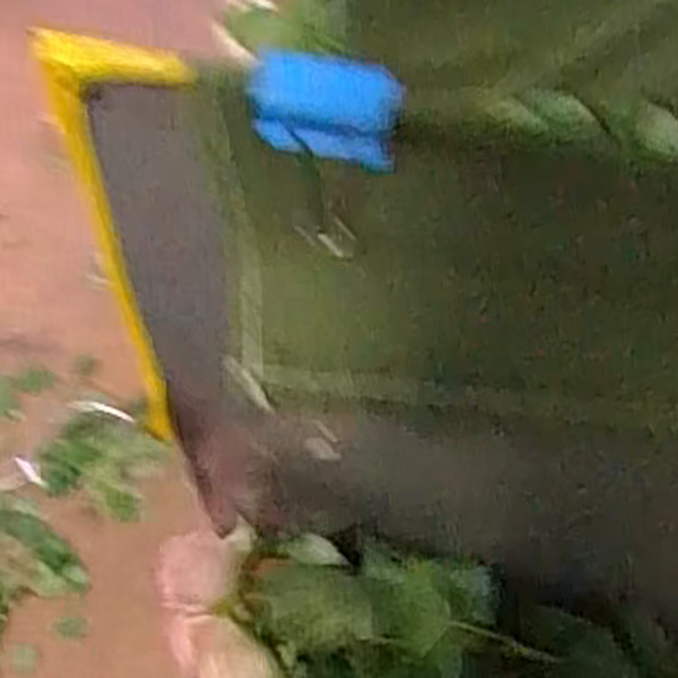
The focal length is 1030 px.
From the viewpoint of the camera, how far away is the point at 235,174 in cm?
25.8

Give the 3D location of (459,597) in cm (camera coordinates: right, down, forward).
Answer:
(5.7, 12.3, 47.7)

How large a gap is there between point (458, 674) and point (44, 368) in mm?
1078

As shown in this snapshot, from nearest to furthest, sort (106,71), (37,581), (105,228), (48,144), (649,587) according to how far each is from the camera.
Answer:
(106,71) < (105,228) < (649,587) < (37,581) < (48,144)

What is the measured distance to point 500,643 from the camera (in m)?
0.48

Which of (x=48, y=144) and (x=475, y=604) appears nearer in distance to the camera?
(x=475, y=604)

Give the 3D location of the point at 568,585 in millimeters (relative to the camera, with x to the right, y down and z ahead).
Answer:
(108, 116, 473)

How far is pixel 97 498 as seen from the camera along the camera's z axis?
4.479ft

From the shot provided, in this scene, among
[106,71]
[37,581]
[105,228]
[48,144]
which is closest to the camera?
[106,71]

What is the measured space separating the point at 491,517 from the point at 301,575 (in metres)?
0.10

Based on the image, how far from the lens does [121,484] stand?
1.37 m

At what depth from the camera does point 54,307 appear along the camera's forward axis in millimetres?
1475

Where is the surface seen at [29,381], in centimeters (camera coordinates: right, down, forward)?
(-42.5, 6.0, 142.6)

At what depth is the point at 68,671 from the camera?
1251 mm

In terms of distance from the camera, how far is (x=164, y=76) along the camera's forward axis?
24.2 centimetres

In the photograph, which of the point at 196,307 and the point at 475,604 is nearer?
the point at 196,307

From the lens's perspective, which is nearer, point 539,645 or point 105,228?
point 105,228

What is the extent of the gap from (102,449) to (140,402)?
8.1 cm

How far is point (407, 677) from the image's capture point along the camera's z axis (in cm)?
48.4

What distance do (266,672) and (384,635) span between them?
2.48 inches

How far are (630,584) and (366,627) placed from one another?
12.7 centimetres

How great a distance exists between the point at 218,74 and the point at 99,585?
3.861ft

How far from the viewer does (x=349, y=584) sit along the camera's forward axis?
49.0 centimetres
